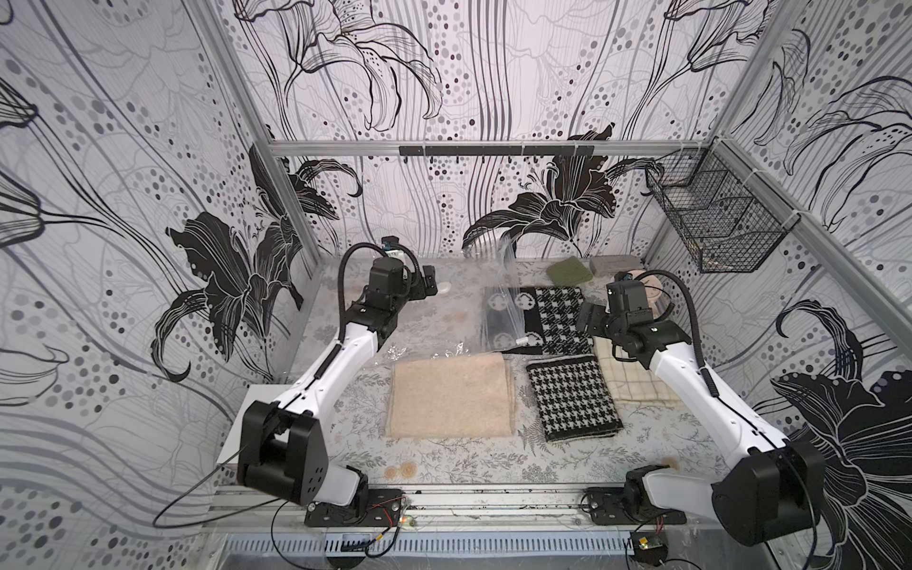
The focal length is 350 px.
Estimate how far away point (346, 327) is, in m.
0.572
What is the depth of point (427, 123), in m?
0.906
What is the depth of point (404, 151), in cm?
91.7
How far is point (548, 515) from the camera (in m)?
0.742
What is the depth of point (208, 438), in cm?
75.9
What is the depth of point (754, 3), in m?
0.722
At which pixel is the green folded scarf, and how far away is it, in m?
(569, 271), 1.153 m
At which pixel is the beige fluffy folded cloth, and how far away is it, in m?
(445, 396), 0.887 m
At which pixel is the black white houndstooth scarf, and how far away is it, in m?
(574, 400), 0.868 m
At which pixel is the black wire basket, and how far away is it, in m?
(724, 212), 0.903 m
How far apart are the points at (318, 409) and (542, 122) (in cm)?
84.6
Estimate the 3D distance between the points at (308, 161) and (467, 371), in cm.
73.4
